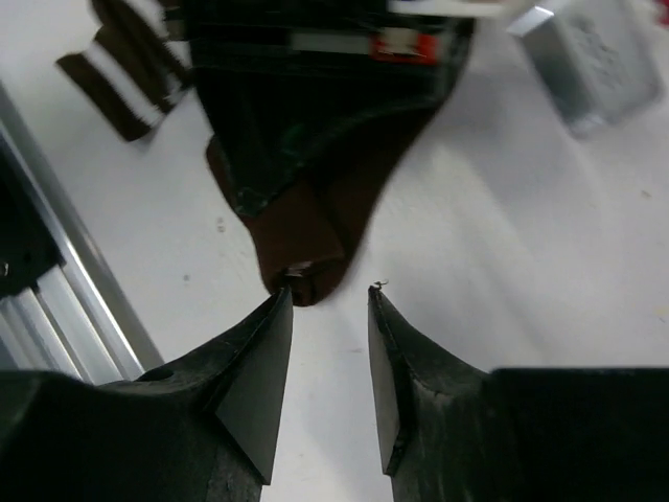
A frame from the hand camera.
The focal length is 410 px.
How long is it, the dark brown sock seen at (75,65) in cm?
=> Approx. 7.0 centimetres.
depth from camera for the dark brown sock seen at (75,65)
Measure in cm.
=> Approx. 24.6 centimetres.
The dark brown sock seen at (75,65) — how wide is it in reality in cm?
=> Approx. 1.5 centimetres.
